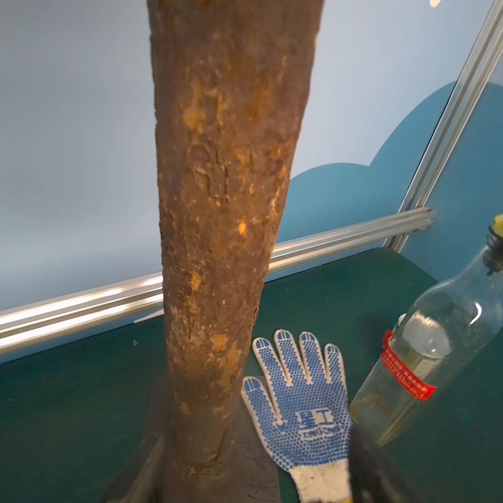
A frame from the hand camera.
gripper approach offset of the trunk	1.0 inches.
